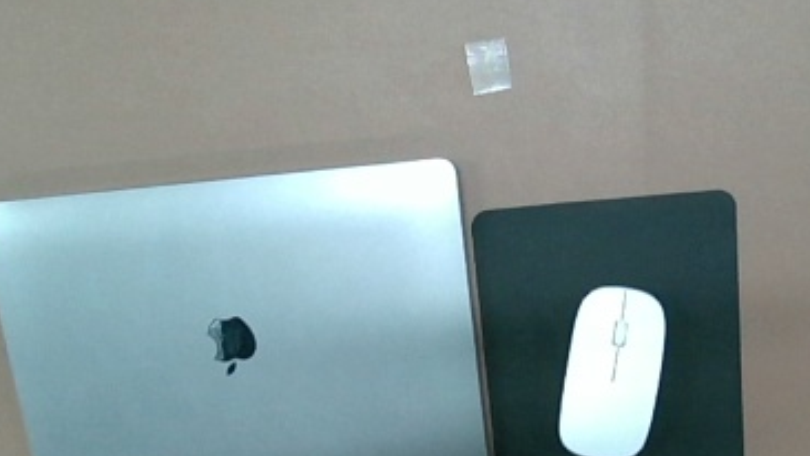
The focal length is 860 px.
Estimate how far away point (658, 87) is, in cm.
50.8
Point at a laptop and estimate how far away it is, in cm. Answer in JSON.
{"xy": [233, 342], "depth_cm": 54.2}
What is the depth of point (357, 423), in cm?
55.3
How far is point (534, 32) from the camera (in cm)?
50.3
